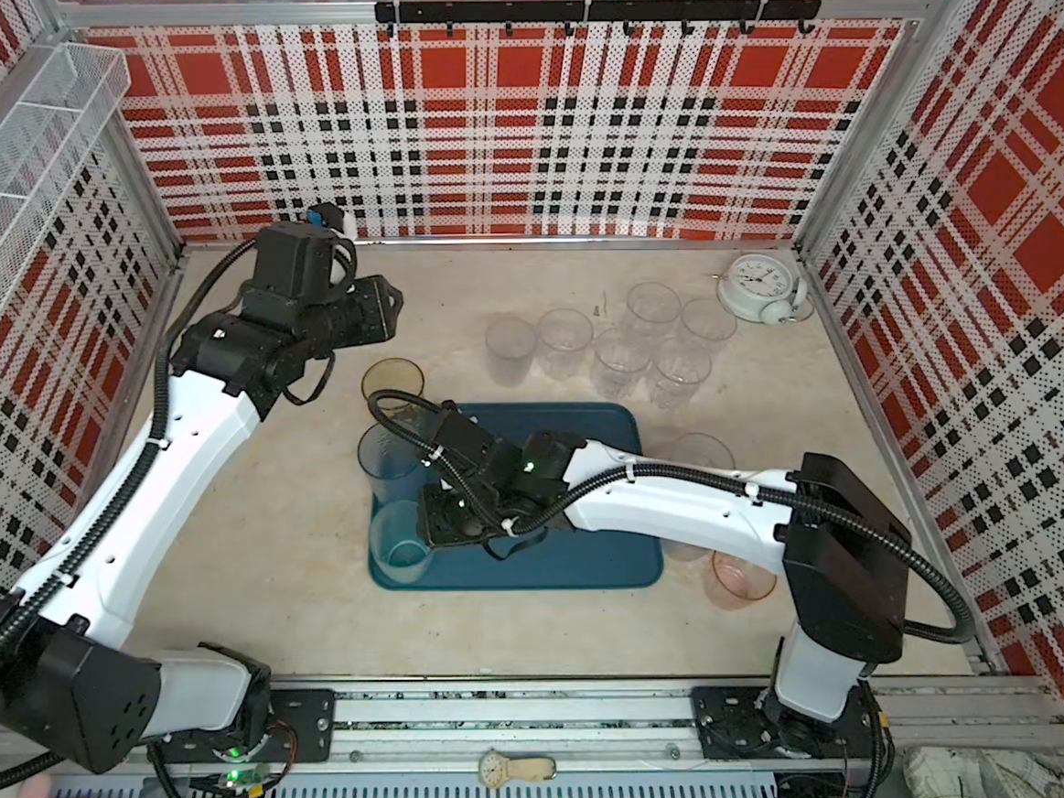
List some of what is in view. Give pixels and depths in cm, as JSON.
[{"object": "white alarm clock", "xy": [760, 287], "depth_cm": 110.8}, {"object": "clear glass", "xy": [651, 305], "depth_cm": 110.8}, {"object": "beige small figure", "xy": [496, 769], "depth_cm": 70.8}, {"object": "crumpled white cloth", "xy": [954, 784], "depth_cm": 68.2}, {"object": "black hook rail", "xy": [748, 10], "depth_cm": 90.2}]
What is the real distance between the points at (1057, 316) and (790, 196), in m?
0.50
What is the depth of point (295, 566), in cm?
86.5
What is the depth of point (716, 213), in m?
1.24
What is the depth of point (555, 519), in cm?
57.0
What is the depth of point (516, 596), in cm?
84.6
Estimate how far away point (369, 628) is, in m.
0.82
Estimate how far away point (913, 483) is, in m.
0.98
